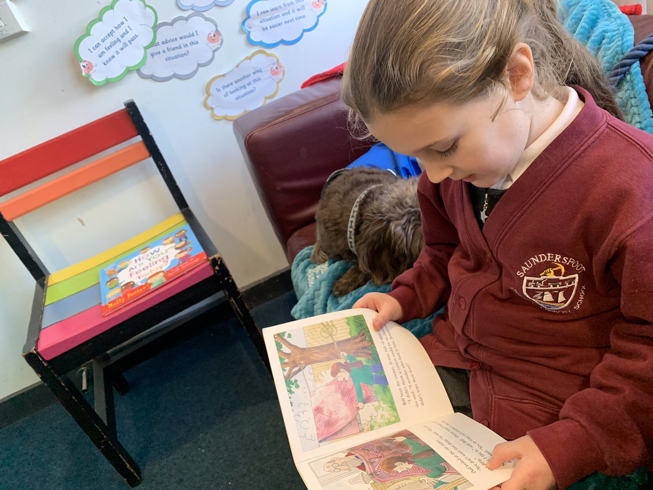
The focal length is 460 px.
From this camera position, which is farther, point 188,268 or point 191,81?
point 191,81

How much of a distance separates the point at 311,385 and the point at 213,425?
2.67ft

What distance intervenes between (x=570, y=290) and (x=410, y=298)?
311 millimetres

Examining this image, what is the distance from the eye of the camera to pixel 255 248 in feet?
5.90

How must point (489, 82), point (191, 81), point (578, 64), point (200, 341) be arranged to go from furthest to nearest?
point (200, 341)
point (191, 81)
point (578, 64)
point (489, 82)

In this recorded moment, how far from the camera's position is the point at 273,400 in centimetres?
147

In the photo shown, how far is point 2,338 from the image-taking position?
5.11 feet

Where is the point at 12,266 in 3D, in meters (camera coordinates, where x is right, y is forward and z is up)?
(-0.99, 1.47, -0.07)

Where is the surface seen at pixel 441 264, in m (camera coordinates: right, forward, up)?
(0.22, 0.88, -0.04)

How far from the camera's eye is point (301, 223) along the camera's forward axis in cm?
146

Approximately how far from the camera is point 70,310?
1191 mm

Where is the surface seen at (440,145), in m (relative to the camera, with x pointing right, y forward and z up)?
(0.14, 0.55, 0.12)

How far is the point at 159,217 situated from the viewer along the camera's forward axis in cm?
159

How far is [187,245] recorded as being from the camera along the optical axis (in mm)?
1280

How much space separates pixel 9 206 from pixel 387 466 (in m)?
1.24

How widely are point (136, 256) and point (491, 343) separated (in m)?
1.02

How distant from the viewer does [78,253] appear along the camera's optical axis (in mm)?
1535

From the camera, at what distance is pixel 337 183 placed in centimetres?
130

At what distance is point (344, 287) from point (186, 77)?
820mm

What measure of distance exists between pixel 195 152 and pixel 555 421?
1306mm

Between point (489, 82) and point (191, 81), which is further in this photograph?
point (191, 81)

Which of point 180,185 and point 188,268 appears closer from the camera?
point 188,268

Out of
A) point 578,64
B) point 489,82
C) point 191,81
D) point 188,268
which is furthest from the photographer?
point 191,81
